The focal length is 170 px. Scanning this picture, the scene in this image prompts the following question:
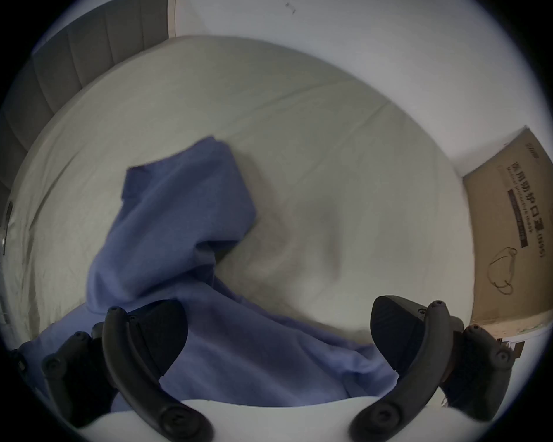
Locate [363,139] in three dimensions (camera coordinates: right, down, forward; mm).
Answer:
(134, -125, 213)

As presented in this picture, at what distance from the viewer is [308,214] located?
0.476 feet

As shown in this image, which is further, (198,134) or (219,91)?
(219,91)

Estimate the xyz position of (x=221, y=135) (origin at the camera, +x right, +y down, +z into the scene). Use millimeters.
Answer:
(-58, -90, 155)

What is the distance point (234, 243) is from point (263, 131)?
128 millimetres

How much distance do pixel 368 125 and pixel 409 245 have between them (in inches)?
8.39

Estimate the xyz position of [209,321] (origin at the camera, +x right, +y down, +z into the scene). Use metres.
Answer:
(-0.041, 0.062, 0.086)

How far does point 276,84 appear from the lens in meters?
0.217

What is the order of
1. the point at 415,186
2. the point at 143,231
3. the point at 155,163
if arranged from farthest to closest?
the point at 415,186 → the point at 155,163 → the point at 143,231

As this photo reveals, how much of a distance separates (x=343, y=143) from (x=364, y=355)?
0.241 meters

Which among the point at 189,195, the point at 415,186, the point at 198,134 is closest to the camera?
the point at 189,195

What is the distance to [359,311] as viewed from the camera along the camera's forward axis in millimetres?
125

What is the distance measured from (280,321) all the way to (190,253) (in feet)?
0.264

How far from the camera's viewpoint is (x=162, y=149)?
0.135m

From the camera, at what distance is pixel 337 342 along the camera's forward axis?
0.362 feet

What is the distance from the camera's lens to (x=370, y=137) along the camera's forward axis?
0.221 m

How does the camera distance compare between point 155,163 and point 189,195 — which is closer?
point 189,195

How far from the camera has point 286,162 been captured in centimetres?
15.9

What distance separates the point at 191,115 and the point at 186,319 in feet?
0.684

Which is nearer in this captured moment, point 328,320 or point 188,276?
point 188,276

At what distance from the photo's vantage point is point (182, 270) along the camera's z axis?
8.1cm

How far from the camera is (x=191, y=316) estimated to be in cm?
8.3

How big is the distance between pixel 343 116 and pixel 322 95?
2.39 inches
